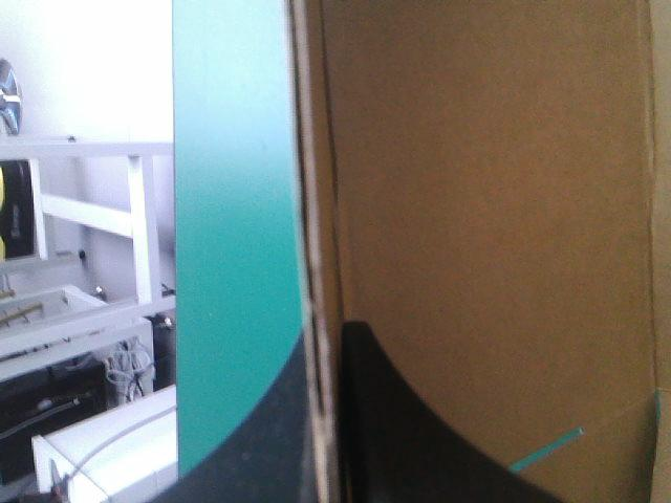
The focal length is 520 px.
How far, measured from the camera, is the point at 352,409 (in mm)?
91

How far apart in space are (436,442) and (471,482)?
10mm

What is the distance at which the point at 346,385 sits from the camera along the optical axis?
0.099m

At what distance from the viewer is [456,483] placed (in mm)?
60

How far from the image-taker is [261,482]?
6.2 cm

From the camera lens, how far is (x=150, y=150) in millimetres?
1805

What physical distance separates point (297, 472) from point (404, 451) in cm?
1.5

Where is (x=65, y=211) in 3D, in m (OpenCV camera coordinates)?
(-1.385, -0.076, 2.726)

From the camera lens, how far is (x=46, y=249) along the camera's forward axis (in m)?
2.905

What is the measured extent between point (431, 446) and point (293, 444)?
0.061 ft

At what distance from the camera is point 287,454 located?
69 millimetres

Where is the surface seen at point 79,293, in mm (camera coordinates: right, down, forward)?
(-1337, 363, 2774)

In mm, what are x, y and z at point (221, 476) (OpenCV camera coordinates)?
(-13, 31, 64)

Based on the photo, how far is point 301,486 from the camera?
0.060 m

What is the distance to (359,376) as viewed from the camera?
9.1cm
